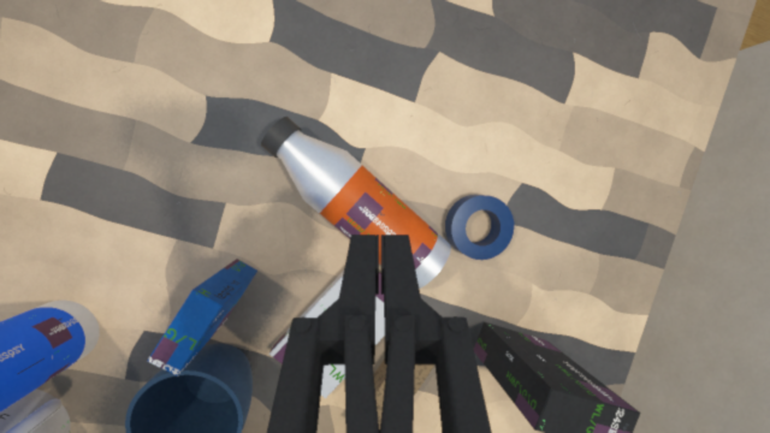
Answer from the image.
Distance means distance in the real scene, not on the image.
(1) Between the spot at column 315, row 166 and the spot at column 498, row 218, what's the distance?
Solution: 16.2 cm
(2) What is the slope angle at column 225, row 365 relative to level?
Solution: 85 degrees
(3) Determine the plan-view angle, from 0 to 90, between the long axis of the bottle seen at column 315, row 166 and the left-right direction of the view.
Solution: 42 degrees
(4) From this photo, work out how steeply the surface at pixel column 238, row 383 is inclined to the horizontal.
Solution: 87 degrees
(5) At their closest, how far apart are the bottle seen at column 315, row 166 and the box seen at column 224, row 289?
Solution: 7.5 cm
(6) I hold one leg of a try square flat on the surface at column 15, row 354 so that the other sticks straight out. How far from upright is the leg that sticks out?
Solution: 90 degrees
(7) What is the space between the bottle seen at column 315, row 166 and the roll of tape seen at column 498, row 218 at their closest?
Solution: 0.7 cm
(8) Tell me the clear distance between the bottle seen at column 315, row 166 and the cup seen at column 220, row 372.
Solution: 13.1 cm
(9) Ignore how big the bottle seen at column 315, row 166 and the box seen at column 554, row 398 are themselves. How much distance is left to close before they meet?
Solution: 8.8 cm
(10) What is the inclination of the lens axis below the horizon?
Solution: 81 degrees
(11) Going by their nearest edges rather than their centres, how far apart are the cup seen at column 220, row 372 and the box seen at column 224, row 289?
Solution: 1.0 cm
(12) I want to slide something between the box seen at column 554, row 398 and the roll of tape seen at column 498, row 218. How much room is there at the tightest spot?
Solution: 6.6 cm
